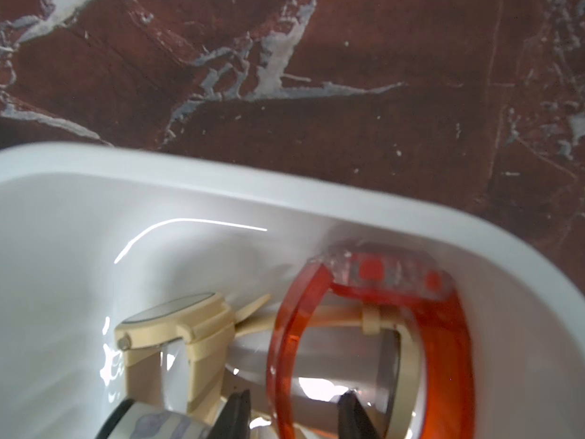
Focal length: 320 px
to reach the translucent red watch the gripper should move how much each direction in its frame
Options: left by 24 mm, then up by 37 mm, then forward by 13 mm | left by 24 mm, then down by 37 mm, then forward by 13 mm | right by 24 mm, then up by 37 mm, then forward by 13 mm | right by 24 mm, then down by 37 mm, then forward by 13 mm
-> right by 24 mm, then up by 37 mm, then forward by 13 mm
